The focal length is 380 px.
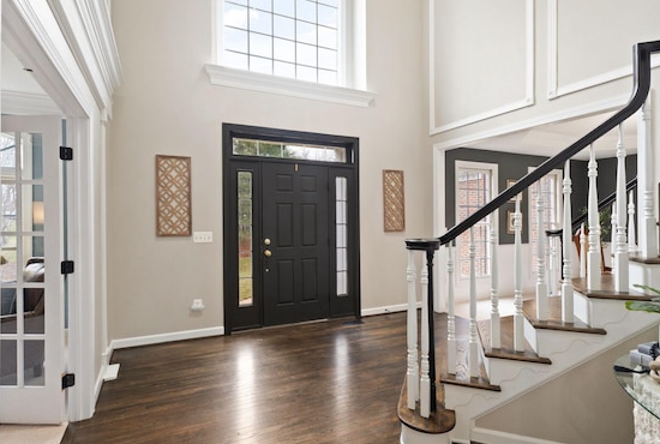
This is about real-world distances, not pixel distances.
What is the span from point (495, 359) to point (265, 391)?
1.64 m

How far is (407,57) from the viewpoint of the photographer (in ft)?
17.7

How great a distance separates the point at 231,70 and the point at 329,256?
2.52m

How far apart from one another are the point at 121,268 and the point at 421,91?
4543 millimetres

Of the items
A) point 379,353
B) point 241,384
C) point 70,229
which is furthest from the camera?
point 379,353

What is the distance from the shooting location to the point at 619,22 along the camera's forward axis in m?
3.29

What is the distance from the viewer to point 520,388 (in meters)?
2.16

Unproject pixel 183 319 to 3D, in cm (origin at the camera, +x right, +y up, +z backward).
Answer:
(-159, -105, -400)

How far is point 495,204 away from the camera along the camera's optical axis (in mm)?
2197

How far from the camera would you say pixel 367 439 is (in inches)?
88.8

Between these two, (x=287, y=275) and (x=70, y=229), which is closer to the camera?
(x=70, y=229)

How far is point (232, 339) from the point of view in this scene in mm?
4059

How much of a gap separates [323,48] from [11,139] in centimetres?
387

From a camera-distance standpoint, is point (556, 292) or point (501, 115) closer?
point (556, 292)

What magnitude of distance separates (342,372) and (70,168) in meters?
2.56

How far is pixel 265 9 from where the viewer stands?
4674 mm

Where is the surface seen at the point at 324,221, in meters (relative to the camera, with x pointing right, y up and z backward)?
(-0.08, 0.01, -4.81)

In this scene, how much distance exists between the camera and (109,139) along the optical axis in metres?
3.61

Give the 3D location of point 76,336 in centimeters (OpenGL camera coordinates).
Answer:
(-168, -76, -243)

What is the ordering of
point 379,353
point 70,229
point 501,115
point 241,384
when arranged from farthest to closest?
point 501,115, point 379,353, point 241,384, point 70,229

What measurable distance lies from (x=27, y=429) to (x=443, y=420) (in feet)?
8.30

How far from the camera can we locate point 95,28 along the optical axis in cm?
221

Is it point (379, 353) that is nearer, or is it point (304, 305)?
point (379, 353)
